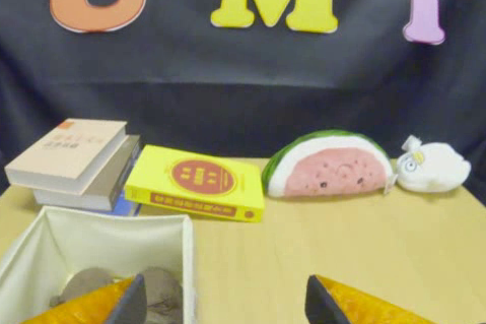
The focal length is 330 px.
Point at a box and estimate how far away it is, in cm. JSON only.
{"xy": [72, 241], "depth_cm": 35.7}
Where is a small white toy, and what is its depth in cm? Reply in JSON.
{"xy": [433, 170], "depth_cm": 68.5}
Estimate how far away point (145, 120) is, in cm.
92.4
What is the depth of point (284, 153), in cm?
69.4
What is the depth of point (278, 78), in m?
0.91
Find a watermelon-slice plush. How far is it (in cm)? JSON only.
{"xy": [330, 165], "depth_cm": 66.4}
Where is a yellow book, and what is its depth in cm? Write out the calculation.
Location: (181, 180)
Endpoints: (131, 171), (263, 195)
Span in the image = sqrt((263 - 131)**2 + (195 - 171)**2) = 134 px
Real span ~ 26.6 cm
Distance from the camera = focal length * real span / span in the image = 330 * 26.6 / 134 = 65.5 cm
